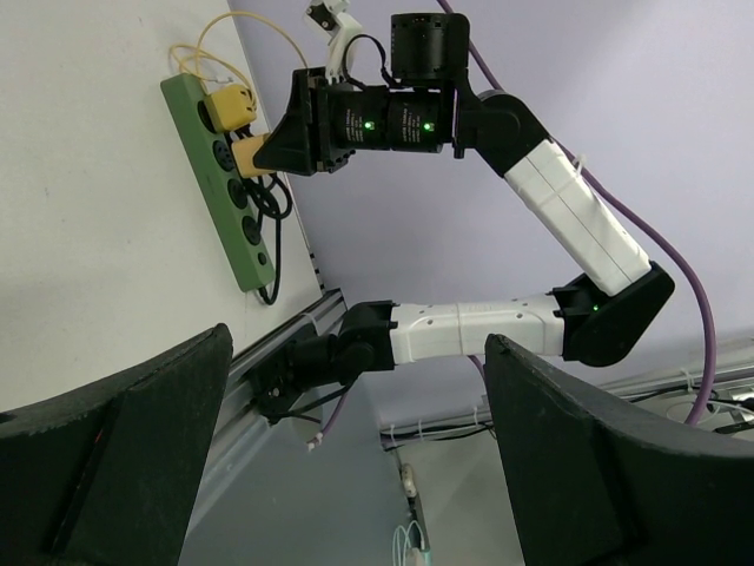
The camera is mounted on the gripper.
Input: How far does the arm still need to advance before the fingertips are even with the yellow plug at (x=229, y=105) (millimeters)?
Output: 389 mm
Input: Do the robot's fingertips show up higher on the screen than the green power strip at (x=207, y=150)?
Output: no
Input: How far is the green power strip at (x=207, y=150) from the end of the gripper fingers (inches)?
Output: 16.9 in
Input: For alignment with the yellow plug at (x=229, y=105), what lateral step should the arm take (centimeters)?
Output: left by 15.9 cm
